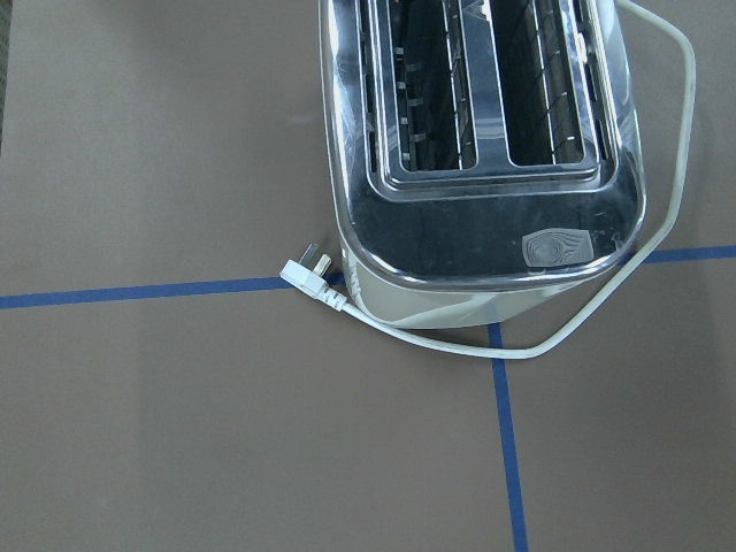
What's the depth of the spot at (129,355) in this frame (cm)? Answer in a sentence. I'd say 42.1 centimetres.
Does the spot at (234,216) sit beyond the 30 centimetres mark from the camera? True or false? True
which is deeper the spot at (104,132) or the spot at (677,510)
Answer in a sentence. The spot at (104,132) is farther.
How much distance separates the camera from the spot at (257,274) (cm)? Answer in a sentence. The camera is 43.5 centimetres from the spot at (257,274).
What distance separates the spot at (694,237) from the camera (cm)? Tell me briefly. Roughly 44.4 centimetres.
